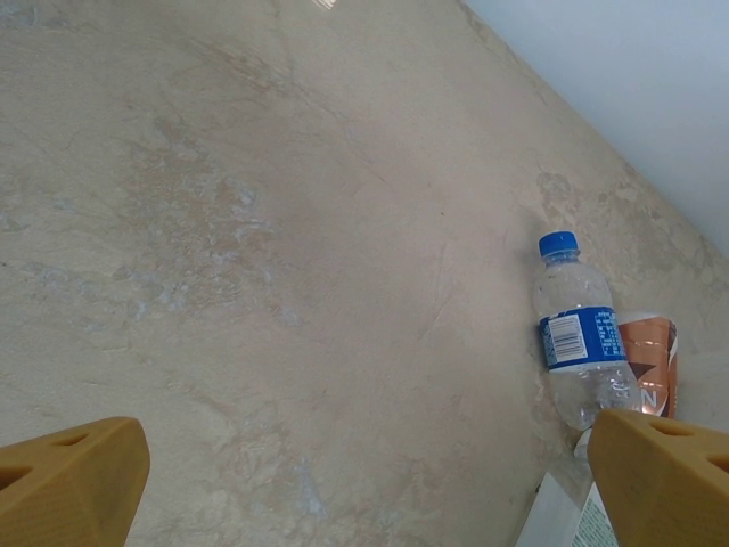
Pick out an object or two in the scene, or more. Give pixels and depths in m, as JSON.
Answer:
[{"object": "blue-capped bottle", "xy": [581, 342], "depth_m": 0.331}, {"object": "brown-labelled bottle", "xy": [649, 359], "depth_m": 0.354}]

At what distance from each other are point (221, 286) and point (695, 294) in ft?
1.920

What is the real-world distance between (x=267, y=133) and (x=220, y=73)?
49 millimetres

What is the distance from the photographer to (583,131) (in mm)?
524

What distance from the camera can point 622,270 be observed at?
47.8 centimetres

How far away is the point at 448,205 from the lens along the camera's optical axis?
0.364 meters

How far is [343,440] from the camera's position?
0.260 metres

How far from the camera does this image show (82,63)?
0.801 feet

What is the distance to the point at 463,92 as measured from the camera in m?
0.419

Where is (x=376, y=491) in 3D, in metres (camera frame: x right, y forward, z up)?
(0.010, 0.261, -0.131)

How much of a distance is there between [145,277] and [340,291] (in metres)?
0.115

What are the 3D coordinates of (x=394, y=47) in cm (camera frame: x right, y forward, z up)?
(3.1, 38.8, 19.6)

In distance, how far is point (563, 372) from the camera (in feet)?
1.110

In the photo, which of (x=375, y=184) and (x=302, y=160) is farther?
(x=375, y=184)

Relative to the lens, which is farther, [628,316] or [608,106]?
[608,106]

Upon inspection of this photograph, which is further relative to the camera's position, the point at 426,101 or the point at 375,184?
the point at 426,101

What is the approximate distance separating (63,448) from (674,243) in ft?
2.206

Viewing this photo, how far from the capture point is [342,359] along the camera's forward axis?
274mm
